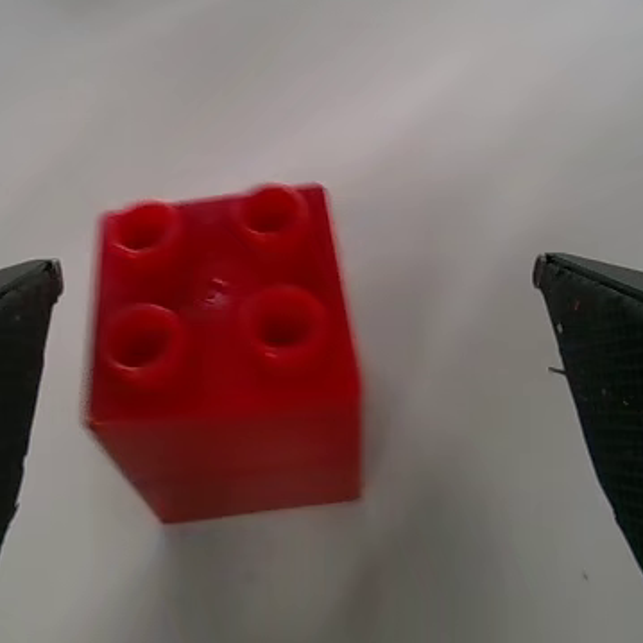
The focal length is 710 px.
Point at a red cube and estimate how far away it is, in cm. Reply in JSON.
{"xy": [226, 394], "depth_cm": 8.9}
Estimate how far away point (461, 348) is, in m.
0.12
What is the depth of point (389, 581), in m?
0.11
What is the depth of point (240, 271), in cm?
10.0
